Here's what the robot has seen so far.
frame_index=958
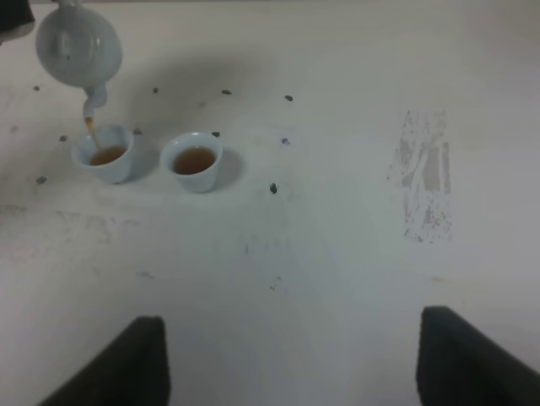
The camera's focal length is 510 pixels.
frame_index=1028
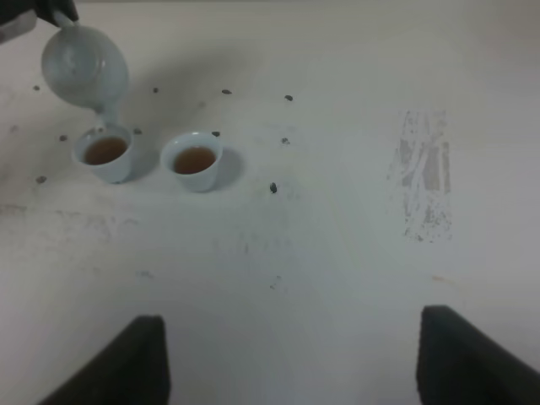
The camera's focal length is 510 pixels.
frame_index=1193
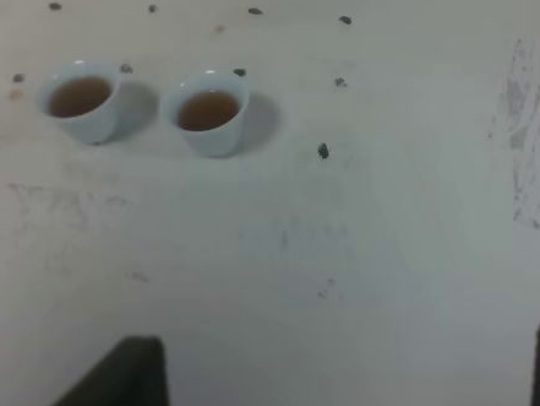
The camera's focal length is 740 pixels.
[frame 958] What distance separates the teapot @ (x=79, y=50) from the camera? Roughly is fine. I'd say 43 cm.
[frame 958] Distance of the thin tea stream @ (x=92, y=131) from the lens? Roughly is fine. Depth: 49 cm.
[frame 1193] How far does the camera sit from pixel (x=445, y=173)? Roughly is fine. I'd estimate 46 cm.
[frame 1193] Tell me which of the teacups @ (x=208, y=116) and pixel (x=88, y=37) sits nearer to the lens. That's the teacups @ (x=208, y=116).
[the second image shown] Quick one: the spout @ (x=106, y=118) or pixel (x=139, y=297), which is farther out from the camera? The spout @ (x=106, y=118) sits farther back.
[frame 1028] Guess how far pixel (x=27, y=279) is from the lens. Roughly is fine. About 44 cm from the camera.
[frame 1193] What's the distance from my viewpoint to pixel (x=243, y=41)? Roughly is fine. About 56 cm from the camera.
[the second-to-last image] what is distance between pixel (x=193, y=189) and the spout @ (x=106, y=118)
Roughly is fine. It's about 13 cm.
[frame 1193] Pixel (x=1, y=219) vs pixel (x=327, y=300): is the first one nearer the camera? no
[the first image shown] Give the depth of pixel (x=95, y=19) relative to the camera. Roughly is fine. It's 42 cm away.
